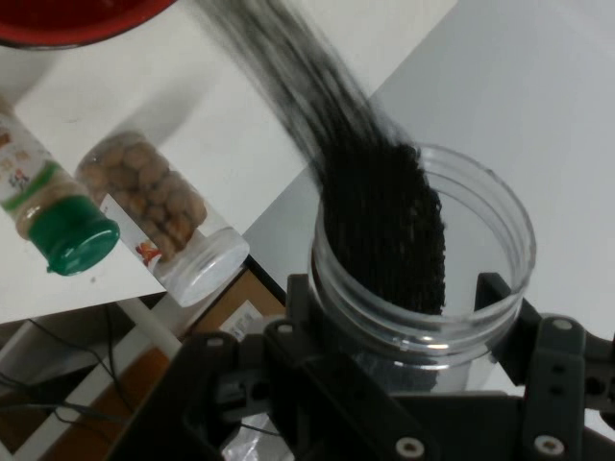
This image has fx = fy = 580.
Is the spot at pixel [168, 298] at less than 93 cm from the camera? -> no
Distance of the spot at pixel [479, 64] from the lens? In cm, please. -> Roughly 98.3 cm.
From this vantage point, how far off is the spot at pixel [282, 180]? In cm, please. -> The depth is 78.9 cm.
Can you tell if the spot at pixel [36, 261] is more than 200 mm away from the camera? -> yes
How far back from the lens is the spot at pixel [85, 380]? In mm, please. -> It's 1325 mm away.
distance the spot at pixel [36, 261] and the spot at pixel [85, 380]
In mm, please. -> Approximately 956 mm.
